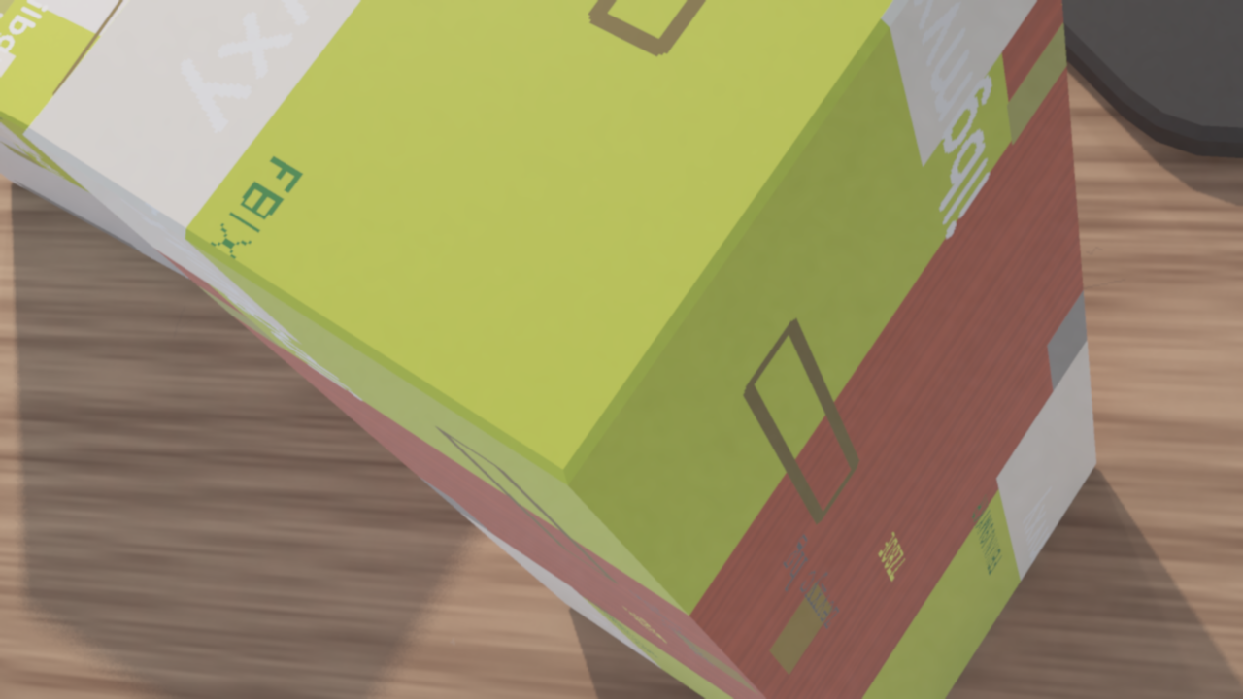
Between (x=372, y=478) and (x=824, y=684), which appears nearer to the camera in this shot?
(x=824, y=684)

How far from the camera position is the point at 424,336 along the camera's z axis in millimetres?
153

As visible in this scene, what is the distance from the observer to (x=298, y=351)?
19.9cm

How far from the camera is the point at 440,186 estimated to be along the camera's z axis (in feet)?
0.52

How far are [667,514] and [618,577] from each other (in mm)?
34

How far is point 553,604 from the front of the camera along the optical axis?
338mm

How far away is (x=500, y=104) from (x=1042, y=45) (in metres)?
0.06

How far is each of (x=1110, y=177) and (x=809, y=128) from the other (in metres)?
0.20

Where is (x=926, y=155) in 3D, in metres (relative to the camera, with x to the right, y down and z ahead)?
(0.029, -0.019, 0.176)

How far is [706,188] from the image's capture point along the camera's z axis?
0.15 m

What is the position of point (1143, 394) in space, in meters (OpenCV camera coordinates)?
(0.093, 0.008, 0.324)

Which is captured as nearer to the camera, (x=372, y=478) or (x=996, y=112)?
(x=996, y=112)

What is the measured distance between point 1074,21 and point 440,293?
0.22 meters

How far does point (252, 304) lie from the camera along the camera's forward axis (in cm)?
18.1

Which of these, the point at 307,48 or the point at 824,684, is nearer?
the point at 307,48

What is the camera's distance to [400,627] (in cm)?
34.4

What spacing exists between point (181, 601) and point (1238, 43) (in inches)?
8.92

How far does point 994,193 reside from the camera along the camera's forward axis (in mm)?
199

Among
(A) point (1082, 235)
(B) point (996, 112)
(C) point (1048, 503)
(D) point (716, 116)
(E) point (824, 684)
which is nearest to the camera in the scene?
(D) point (716, 116)

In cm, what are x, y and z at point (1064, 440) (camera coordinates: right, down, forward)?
(7.0, 1.4, 29.0)

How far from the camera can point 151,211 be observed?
16.6 centimetres

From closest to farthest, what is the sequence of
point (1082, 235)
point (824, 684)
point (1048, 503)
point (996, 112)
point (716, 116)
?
point (716, 116) → point (996, 112) → point (824, 684) → point (1048, 503) → point (1082, 235)

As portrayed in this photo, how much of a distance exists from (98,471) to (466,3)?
0.24 metres
